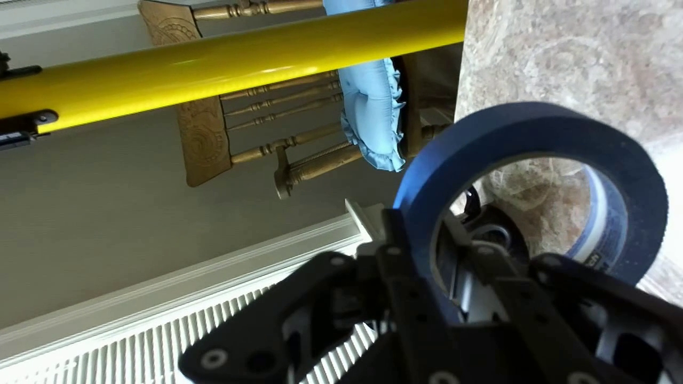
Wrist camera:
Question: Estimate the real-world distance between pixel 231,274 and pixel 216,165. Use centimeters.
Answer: About 34 centimeters.

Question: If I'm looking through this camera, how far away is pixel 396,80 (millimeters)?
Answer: About 757 millimeters.

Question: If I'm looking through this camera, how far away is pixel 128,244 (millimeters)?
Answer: About 1196 millimeters.

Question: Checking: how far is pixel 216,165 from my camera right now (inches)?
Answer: About 47 inches.

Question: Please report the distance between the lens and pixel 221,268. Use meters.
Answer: About 1.09 meters.

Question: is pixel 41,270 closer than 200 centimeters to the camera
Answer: Yes.

